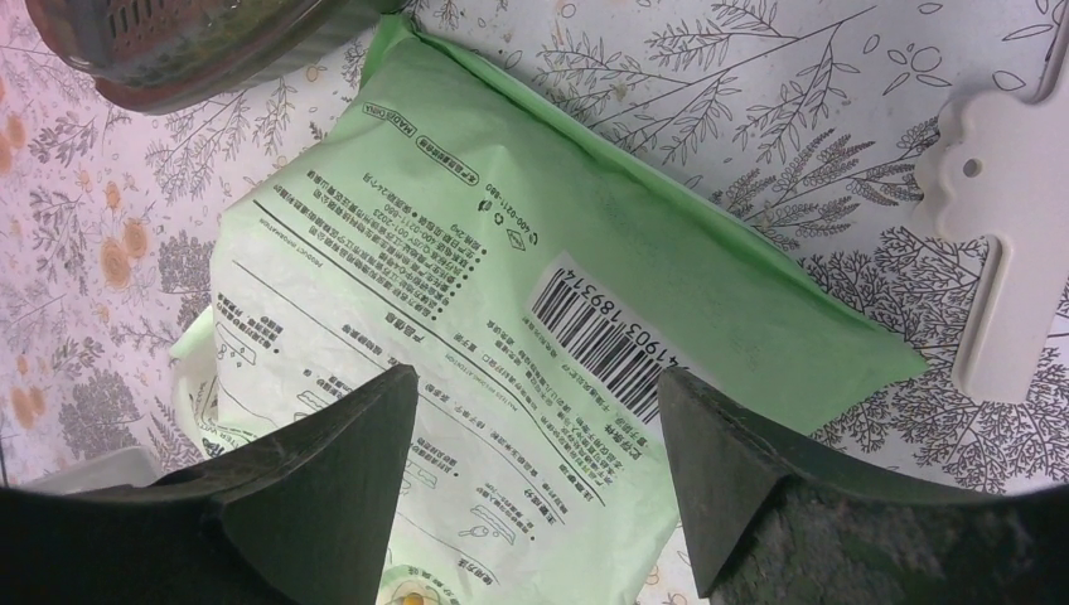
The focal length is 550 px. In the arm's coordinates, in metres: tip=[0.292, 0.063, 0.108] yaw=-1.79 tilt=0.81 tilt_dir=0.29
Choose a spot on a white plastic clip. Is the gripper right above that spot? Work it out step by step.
White plastic clip: at (992, 173)
Where the gripper would land: (604, 335)
Offset right in the picture ~ 0.112 m
Offset up in the picture ~ 0.054 m
Picture right, in the arm's axes = (cos(yaw), sin(yaw)) = (cos(-1.79), sin(-1.79)) = (-0.217, -0.976)
Picture up, in the arm's axes = (-sin(yaw), cos(yaw)) = (0.976, -0.217)
Move = offset right * picture right + offset up * picture up = 0.112 * (-0.217, -0.976) + 0.054 * (0.976, -0.217) = (0.028, -0.121) m
Goal = tip + move = (0.292, 0.063) + (0.028, -0.121) = (0.320, -0.058) m
Distance to move = sqrt(0.028**2 + (-0.121)**2) = 0.124 m
Lined up (within 0.02 m)? 0.124 >= 0.02, so no
